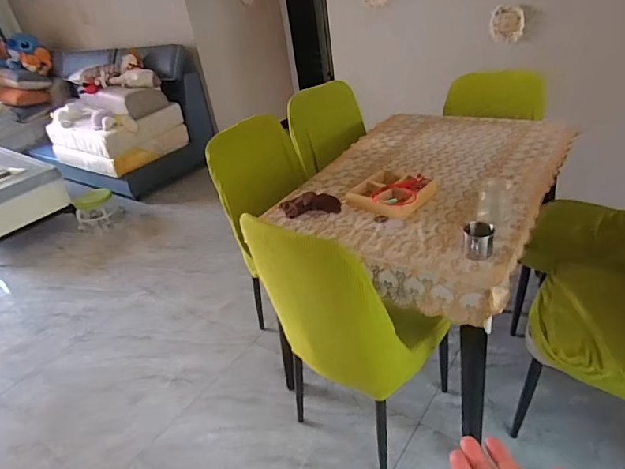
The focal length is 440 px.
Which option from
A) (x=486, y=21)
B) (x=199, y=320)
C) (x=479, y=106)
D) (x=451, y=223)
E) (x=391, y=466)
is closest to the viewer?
(x=451, y=223)

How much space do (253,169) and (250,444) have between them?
1036 millimetres

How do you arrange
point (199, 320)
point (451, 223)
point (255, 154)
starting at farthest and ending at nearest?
point (199, 320) > point (255, 154) > point (451, 223)

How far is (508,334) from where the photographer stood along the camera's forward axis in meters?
1.924

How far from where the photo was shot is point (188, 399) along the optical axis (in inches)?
69.90

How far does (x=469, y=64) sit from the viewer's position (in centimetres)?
257.8

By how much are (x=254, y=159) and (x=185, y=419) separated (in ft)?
3.416

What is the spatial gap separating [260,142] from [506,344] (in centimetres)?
137.3

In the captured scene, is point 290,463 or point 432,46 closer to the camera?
point 290,463

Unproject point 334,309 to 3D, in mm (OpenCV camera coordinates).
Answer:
(55, 184, 1085)

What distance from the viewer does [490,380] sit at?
1916 millimetres

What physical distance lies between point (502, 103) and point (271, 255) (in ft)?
4.439

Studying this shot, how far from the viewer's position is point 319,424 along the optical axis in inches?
64.06

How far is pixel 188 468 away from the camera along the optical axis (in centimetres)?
152.1

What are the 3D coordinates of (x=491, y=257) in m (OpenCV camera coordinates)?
(0.445, 0.056, 1.094)

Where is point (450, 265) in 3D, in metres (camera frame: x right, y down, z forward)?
(0.346, 0.078, 1.100)

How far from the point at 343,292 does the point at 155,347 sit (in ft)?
4.594

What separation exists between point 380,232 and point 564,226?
0.966 m

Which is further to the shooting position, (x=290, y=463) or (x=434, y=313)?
(x=290, y=463)

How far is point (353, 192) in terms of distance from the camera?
57.40 inches

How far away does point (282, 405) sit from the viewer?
170.1cm

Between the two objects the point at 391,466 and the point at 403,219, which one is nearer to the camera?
the point at 403,219

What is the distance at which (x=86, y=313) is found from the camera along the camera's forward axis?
7.786ft
